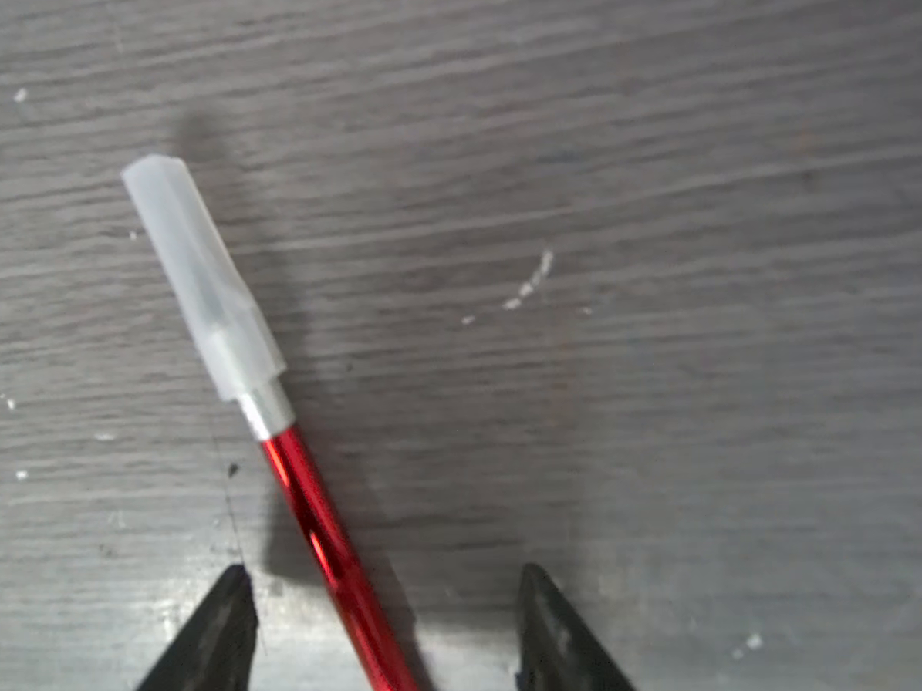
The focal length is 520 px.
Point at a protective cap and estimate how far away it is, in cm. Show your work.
Pixel: (221, 313)
Edge pixels: (148, 156), (256, 389)
Size in the image = √((256 - 148)² + (389 - 156)²) = 257 px
True size ≈ 4.4 cm
Depth = focal length × true size / size in the image = 520 × 4.4 / 257 = 8.9 cm
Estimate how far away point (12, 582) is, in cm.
11.2
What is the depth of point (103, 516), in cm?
10.8
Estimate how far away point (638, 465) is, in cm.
9.2
